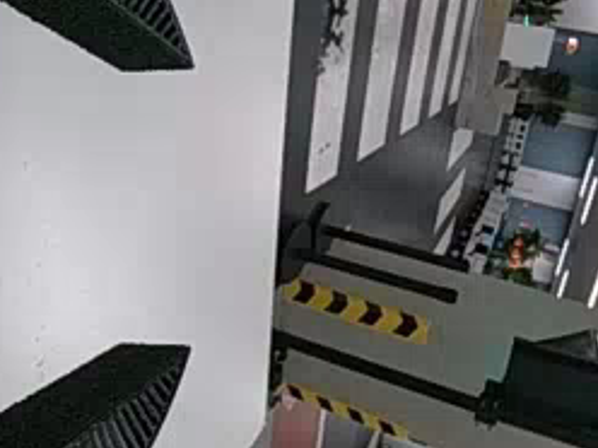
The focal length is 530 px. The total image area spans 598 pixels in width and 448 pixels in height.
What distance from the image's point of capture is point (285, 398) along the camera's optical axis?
10.556ft

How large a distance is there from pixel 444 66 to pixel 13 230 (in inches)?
199.93

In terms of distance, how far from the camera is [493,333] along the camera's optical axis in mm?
2586

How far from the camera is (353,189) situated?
3.48m

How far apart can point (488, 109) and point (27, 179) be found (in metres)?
6.71

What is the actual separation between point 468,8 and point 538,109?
9.39 meters

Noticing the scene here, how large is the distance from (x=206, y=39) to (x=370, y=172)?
324.9cm

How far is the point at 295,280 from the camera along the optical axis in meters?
2.86

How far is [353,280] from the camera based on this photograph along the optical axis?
290.9 cm

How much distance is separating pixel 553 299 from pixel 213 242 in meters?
2.83

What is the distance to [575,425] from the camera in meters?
1.59

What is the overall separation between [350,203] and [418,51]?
56.51 inches

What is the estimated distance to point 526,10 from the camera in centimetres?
837.8

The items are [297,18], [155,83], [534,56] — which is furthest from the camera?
[534,56]

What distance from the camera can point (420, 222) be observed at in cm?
603.9

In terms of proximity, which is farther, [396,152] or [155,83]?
[396,152]

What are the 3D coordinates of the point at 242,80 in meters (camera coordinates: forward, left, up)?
(0.604, 0.062, 0.163)

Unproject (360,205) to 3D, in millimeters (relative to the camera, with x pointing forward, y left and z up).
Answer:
(3730, -451, 131)

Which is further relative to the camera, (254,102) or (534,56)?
(534,56)

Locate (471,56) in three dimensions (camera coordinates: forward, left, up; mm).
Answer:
(6163, -2131, 2079)

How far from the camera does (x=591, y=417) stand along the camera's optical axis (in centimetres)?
157.4

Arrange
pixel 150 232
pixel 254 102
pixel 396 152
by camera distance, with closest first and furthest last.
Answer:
1. pixel 150 232
2. pixel 254 102
3. pixel 396 152

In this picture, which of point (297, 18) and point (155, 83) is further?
point (297, 18)
